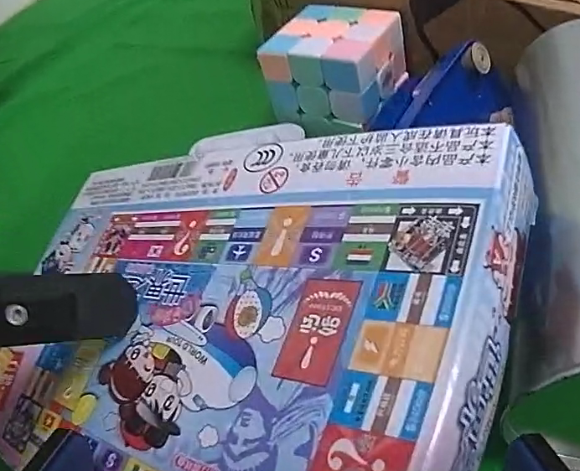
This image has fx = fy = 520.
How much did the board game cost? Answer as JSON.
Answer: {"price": null, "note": "can't tell from the photo"}
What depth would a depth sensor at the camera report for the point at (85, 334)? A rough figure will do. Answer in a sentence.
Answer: Its depth is about 13 centimeters.
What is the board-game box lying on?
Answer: a green cloth
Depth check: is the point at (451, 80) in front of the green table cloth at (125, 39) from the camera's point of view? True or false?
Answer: true
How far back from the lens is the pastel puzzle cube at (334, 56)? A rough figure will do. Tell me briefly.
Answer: 23 centimeters from the camera.
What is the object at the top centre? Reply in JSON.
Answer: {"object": "pastel puzzle cube"}
